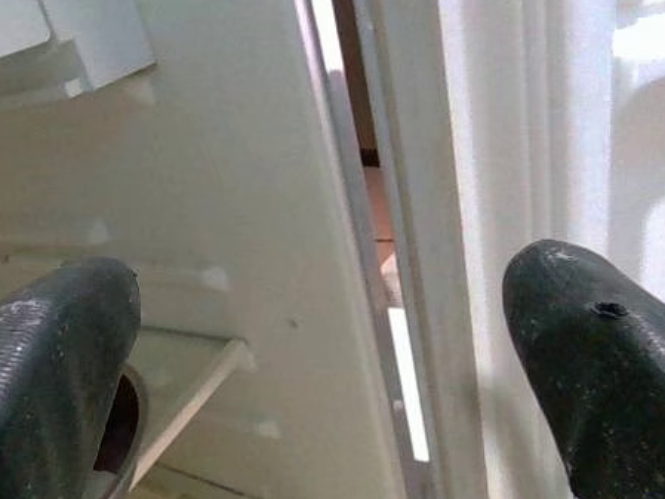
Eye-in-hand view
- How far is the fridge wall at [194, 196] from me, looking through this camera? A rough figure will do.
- The camera is 0.32 m from the fridge wall at [194, 196].
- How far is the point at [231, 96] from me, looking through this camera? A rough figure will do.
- The camera is 0.28 m from the point at [231, 96].
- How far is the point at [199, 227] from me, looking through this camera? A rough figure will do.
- The camera is 0.33 m from the point at [199, 227].
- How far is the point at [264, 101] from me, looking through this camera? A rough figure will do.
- The camera is 0.27 m from the point at [264, 101].
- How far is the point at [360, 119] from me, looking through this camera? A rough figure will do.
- The camera is 0.27 m from the point at [360, 119].
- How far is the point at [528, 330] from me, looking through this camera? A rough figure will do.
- The camera is 0.09 m from the point at [528, 330].
